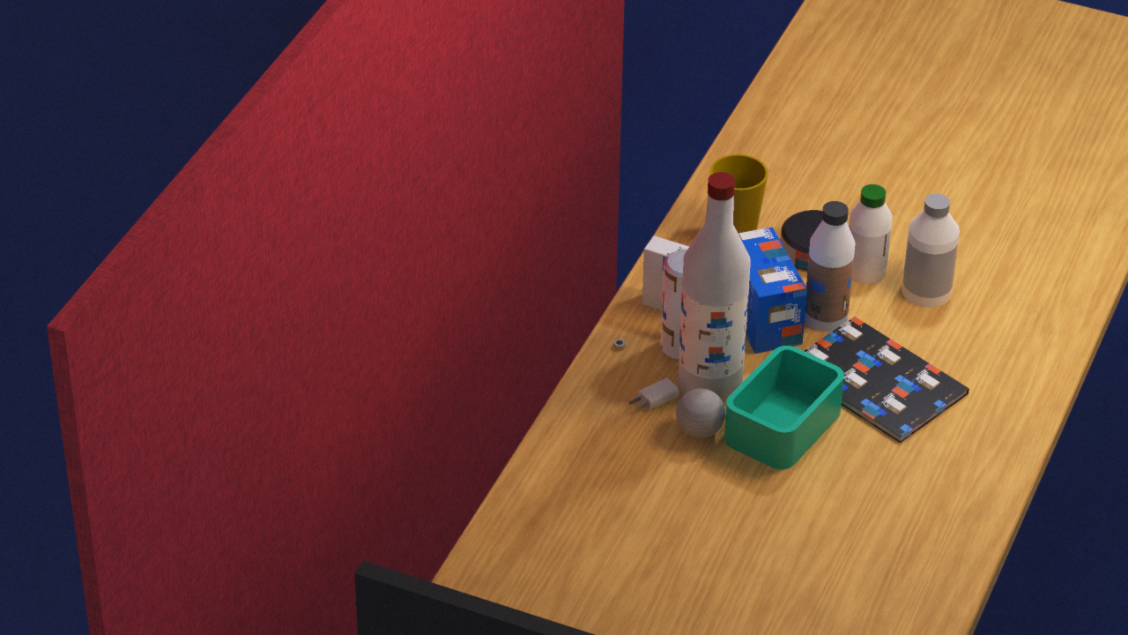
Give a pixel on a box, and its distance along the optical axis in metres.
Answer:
[773, 294], 3.430 metres

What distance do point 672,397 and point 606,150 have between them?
3.700 feet

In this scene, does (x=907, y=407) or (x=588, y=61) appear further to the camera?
(x=588, y=61)

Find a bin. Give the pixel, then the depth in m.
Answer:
(783, 407), 3.409 m

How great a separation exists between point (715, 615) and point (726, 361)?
0.346 meters

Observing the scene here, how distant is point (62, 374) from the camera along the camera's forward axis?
9.791 ft

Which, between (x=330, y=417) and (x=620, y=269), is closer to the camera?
(x=330, y=417)

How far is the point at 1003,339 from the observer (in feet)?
11.510

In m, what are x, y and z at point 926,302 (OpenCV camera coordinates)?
(0.438, -0.018, 3.546)

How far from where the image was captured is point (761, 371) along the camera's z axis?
11.079 ft

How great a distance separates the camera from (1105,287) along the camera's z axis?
3.582m

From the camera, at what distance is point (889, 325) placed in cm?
352.4

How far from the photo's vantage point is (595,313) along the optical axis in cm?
466.0

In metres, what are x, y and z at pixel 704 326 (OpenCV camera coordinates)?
(0.160, 0.011, 3.340)

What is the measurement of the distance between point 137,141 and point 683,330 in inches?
82.30

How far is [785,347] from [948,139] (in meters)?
0.535

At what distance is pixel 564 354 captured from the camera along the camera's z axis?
179.68 inches

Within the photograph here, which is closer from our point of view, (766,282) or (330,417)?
(766,282)

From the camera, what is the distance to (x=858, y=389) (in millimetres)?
3424
